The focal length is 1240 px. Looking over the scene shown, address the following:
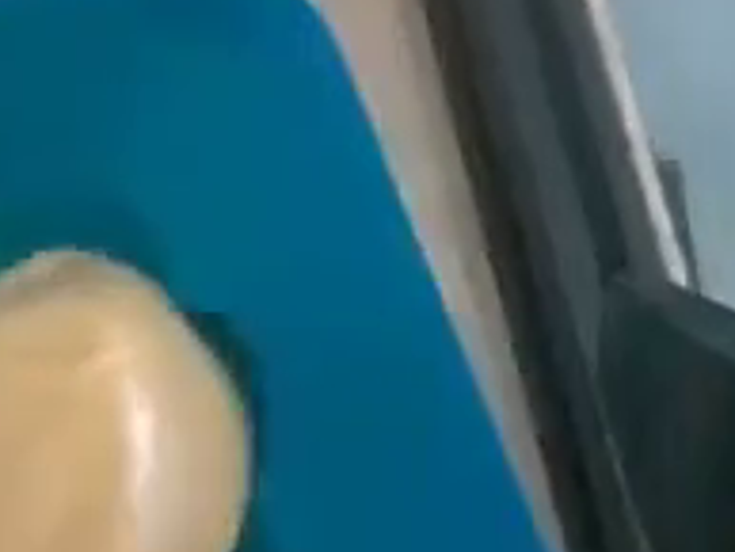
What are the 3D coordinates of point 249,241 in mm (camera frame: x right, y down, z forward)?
(-17, -5, 174)

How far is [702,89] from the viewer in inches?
56.27

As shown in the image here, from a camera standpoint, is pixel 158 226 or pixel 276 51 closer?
pixel 276 51

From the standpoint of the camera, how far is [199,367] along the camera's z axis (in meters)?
0.148

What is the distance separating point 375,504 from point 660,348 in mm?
79

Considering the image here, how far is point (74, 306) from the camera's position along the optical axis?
14.3 cm

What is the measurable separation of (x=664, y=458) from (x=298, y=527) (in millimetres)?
91

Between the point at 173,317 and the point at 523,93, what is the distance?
94 millimetres

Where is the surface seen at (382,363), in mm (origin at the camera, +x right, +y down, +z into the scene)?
(1, 11, 164)

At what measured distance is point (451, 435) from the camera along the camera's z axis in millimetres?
158

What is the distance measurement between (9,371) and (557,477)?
110 mm

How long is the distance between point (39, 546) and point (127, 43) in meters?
0.064

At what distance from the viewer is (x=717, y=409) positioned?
0.298 feet

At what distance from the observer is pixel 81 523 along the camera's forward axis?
0.137 metres

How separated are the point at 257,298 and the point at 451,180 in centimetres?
6.3

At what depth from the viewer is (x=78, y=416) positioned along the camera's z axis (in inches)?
5.42

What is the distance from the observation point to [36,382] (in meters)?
0.138

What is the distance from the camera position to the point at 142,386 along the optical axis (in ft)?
0.460

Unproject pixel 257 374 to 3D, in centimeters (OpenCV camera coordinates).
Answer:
(-1.6, 1.4, 17.9)
